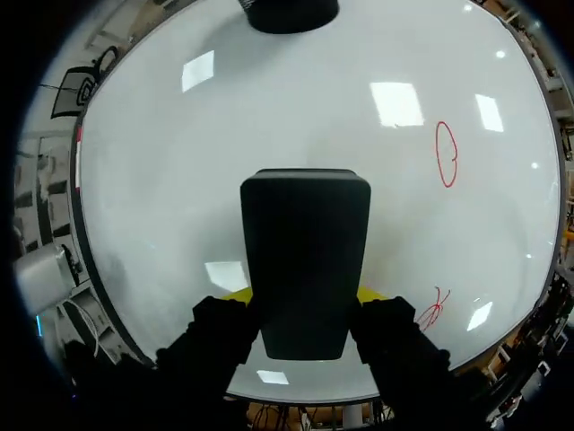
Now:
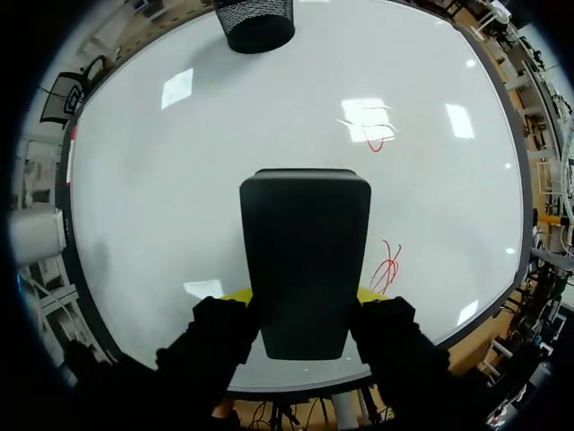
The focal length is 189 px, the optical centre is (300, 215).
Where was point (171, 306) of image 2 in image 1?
hidden
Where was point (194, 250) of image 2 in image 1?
[221, 288]
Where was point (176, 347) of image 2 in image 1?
on the gripper
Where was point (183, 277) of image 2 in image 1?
hidden
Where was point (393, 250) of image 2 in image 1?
[441, 296]
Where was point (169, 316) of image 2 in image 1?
hidden
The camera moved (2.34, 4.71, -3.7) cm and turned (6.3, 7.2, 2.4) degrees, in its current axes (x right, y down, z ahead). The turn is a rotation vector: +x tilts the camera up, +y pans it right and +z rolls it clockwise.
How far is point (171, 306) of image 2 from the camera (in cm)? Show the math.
In image 1: hidden, so can't triangulate
Estimated depth: about 17.0 cm
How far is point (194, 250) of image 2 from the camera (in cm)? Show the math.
In image 1: (221, 288)
Lens distortion: too large to triangulate
Estimated depth: about 16.5 cm
